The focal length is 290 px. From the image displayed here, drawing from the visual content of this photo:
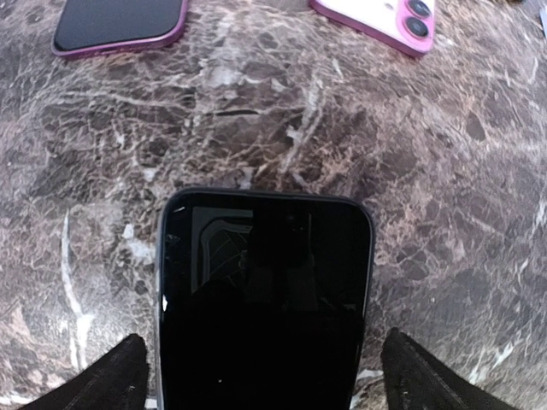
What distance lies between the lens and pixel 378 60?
12.6 centimetres

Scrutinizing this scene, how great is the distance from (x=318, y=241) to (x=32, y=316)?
0.132 m

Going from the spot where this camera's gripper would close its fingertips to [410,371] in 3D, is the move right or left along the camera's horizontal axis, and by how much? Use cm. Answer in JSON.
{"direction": "right", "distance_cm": 4.6}

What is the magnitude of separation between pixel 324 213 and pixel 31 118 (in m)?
0.142

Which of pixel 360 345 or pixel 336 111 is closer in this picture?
pixel 360 345

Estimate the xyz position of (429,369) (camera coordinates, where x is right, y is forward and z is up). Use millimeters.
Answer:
(47, 66, -47)

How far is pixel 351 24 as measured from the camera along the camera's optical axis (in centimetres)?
12.3

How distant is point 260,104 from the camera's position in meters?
0.118

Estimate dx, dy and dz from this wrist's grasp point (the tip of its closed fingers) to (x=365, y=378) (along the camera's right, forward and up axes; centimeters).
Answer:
(4.5, 1.8, -2.6)

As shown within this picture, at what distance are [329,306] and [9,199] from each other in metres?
0.148

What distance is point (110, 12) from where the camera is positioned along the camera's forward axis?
0.108 m

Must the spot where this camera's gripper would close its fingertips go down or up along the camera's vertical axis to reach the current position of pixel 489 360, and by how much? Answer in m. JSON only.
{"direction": "down", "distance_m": 0.038}

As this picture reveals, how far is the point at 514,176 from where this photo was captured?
12.9cm

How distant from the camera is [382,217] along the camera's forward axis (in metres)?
0.118

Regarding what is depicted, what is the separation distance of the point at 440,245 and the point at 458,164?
43mm

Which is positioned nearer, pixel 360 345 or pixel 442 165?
pixel 360 345

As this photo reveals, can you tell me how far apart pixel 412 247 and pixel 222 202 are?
8.5 cm

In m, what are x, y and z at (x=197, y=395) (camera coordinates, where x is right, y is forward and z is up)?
(-0.025, 0.090, -0.069)

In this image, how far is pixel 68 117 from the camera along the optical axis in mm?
109

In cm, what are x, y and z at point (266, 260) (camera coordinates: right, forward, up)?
(0.0, 9.3, -1.7)

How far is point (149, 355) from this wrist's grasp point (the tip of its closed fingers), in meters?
0.051

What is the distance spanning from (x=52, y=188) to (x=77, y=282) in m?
0.043

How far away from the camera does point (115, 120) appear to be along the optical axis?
111 millimetres

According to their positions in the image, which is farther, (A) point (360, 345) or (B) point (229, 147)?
(B) point (229, 147)

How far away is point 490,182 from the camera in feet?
0.415
